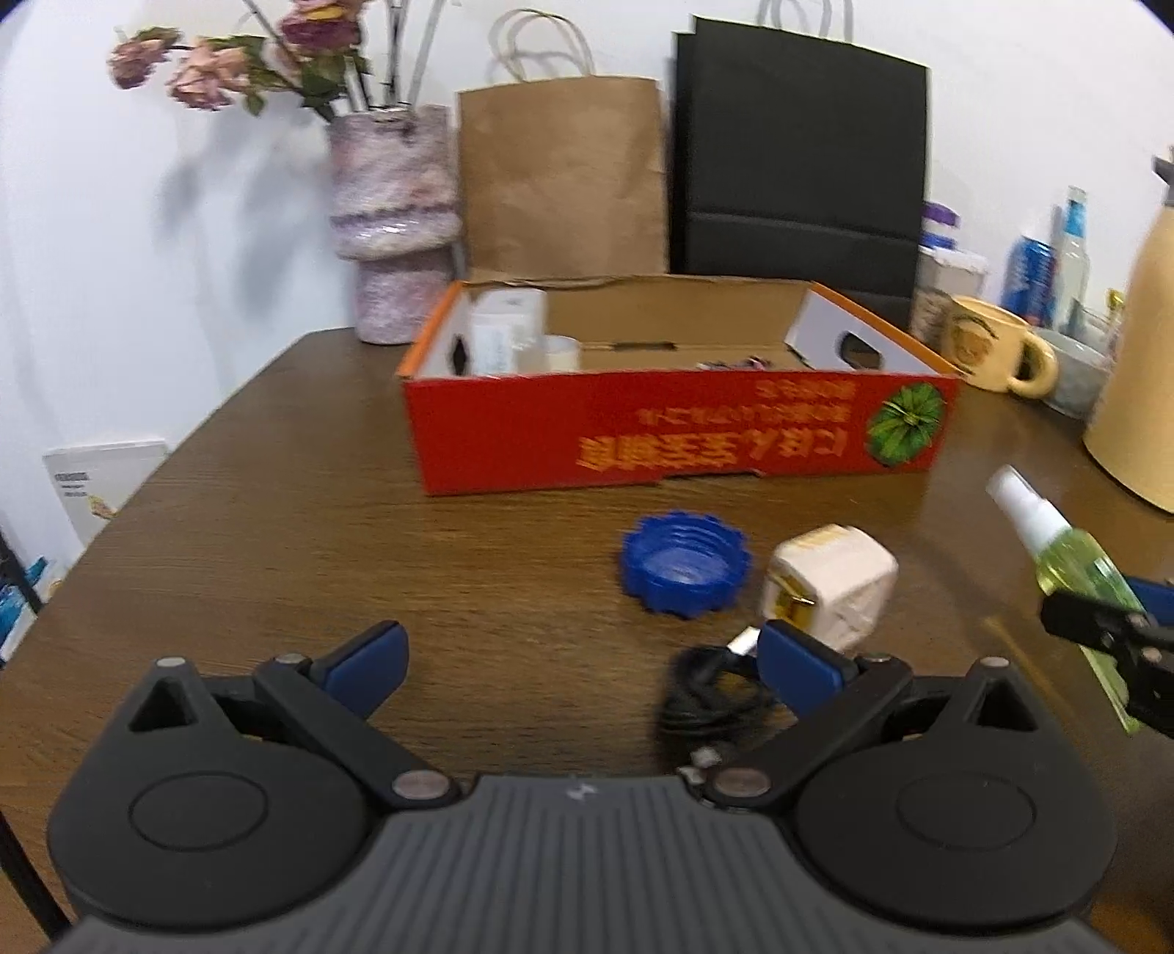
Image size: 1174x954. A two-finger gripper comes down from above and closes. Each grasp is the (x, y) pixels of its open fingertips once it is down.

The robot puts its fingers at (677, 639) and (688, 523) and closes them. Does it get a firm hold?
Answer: Yes

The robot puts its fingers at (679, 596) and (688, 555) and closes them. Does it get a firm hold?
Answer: No

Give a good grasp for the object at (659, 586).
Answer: [[588, 607], [774, 561]]

